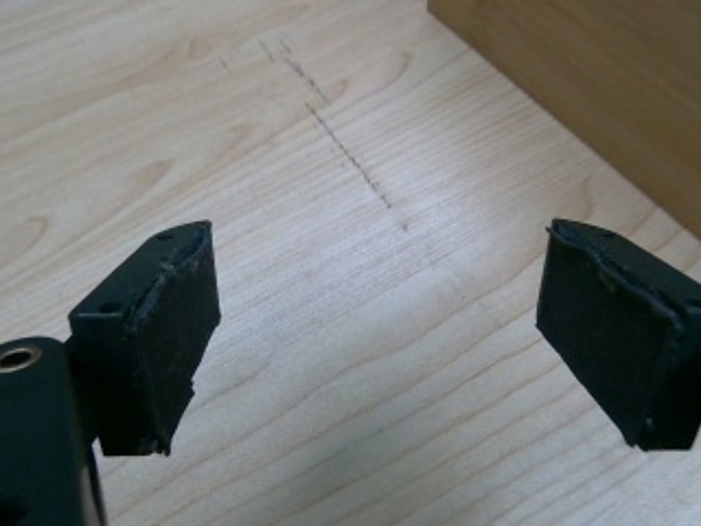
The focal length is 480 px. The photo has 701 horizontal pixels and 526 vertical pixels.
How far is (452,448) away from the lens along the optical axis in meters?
0.135

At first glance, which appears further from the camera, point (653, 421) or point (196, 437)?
point (196, 437)

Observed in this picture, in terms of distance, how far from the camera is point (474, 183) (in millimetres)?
180

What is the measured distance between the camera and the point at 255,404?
142 mm

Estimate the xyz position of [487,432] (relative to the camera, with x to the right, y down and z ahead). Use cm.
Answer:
(3.9, 4.9, 13.7)

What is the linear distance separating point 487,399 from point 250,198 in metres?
0.108

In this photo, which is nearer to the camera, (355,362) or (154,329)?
(154,329)

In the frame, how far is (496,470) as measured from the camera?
5.19 inches

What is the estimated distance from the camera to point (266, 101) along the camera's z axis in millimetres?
203

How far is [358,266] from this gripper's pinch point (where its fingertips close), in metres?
0.056

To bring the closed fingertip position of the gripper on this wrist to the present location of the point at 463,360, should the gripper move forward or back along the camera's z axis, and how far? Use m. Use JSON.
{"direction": "forward", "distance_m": 0.039}

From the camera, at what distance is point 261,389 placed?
5.67 inches

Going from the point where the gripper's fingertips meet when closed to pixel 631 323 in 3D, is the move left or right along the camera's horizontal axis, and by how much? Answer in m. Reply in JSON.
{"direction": "right", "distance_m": 0.042}

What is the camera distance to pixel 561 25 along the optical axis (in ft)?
0.562

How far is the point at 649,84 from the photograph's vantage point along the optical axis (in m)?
0.154

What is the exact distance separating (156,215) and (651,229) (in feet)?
0.586

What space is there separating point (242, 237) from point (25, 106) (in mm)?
124

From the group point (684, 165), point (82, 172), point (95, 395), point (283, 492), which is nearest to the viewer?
point (95, 395)

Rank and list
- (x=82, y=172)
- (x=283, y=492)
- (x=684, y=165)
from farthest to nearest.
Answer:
(x=82, y=172) > (x=684, y=165) > (x=283, y=492)

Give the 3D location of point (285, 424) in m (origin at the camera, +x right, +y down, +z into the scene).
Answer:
(-0.019, 0.047, 0.139)

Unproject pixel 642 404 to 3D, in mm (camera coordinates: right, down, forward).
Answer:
(48, 23, 77)

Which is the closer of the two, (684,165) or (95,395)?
(95,395)

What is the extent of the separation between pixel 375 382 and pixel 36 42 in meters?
0.228

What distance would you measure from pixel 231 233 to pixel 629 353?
0.430 feet

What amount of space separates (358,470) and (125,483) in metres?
0.065

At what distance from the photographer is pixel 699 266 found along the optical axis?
0.161 metres

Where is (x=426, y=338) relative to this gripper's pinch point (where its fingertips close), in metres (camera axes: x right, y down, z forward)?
(0.020, 0.028, 0.043)
